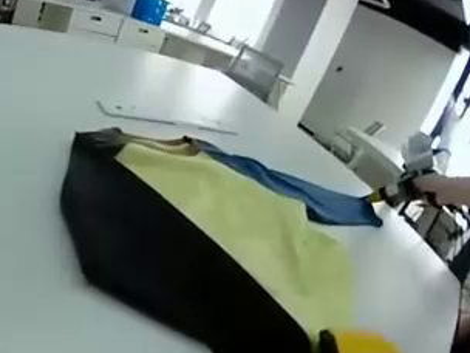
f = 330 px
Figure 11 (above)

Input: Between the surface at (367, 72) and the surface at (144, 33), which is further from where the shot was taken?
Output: the surface at (367, 72)
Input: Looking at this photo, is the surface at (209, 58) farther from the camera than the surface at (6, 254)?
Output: yep
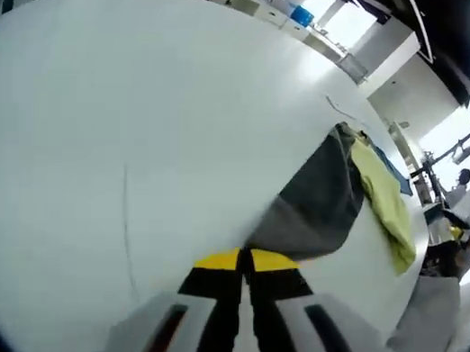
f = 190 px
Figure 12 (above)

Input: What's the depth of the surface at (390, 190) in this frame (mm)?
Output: 377 millimeters
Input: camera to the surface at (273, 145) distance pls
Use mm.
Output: 236 millimeters
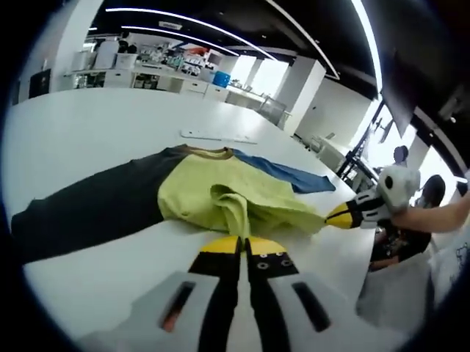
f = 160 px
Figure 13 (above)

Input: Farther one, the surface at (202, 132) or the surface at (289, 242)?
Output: the surface at (202, 132)
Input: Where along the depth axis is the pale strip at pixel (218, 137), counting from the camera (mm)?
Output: 485 millimeters
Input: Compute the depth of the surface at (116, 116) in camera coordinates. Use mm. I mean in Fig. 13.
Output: 345 millimeters
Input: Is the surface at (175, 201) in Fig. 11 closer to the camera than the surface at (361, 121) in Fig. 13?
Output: yep
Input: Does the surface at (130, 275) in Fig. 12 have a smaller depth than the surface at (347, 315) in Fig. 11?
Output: yep
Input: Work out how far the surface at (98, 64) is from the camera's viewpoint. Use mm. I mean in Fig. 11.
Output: 679 millimeters
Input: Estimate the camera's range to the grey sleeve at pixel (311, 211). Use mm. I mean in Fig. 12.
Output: 195 millimeters
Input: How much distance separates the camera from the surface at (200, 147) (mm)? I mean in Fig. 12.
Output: 185 millimeters
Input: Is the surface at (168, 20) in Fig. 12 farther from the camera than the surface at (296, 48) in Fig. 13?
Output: nope
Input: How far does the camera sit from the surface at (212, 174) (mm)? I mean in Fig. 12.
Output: 176 millimeters
